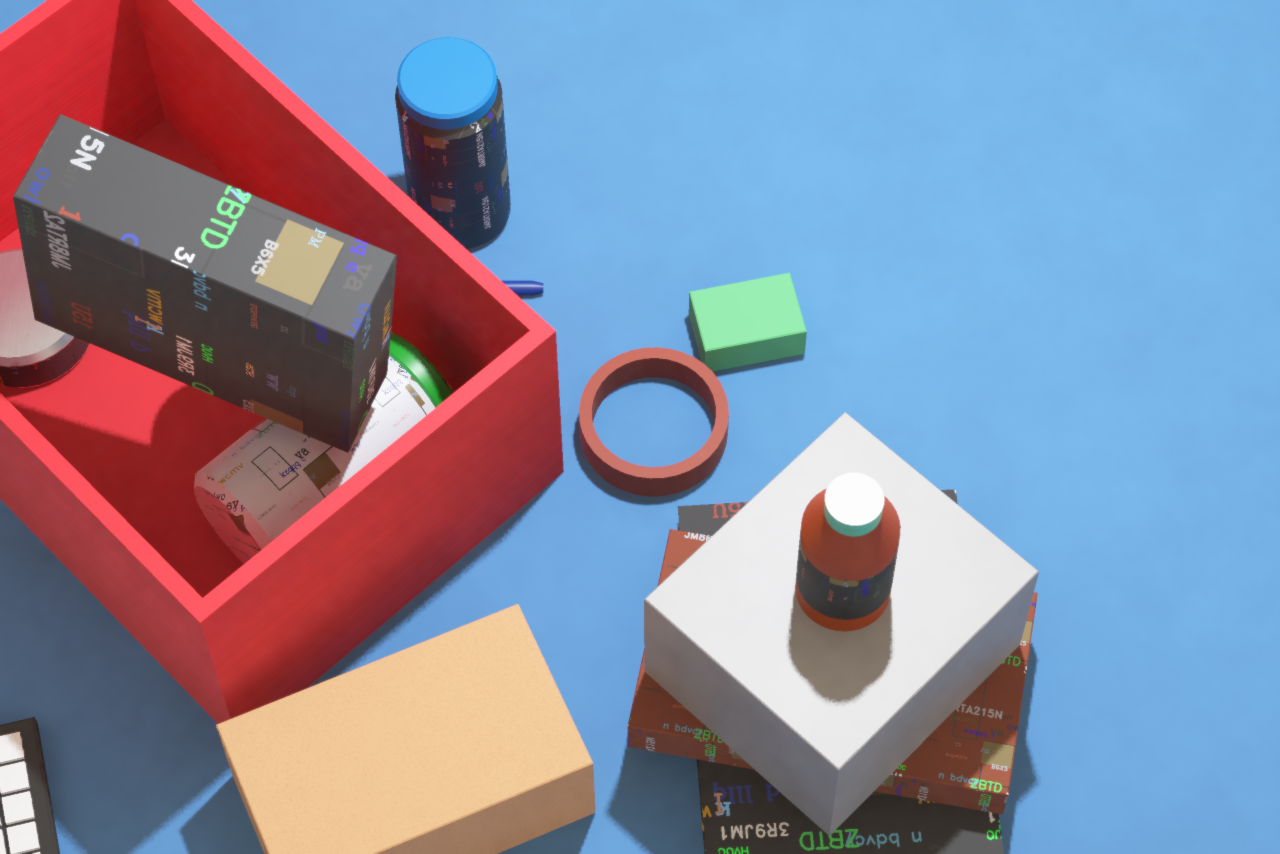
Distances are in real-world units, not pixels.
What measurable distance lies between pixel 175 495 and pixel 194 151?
0.251 metres

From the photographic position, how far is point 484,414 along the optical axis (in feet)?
5.520

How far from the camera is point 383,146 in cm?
194.2

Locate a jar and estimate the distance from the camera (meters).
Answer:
[454,138], 1.789 meters

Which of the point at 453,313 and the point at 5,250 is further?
the point at 5,250

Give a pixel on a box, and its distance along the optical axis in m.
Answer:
(205,282), 1.576 m

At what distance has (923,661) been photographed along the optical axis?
1.601 metres

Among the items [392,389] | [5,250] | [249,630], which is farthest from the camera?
[5,250]

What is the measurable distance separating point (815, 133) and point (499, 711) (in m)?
0.487

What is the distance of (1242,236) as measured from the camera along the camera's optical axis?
1907mm

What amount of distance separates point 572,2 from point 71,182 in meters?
0.511

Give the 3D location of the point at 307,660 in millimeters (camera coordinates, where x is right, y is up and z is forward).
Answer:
(-193, -135, 1731)

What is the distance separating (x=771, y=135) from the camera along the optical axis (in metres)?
1.945

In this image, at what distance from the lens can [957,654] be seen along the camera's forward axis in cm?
160.7

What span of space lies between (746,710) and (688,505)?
0.672 ft

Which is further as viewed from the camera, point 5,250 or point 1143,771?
point 5,250

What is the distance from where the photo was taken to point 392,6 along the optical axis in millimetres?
1996

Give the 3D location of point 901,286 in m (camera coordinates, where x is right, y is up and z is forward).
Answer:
(0.166, 0.089, 1.890)

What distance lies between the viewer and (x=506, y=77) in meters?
1.968
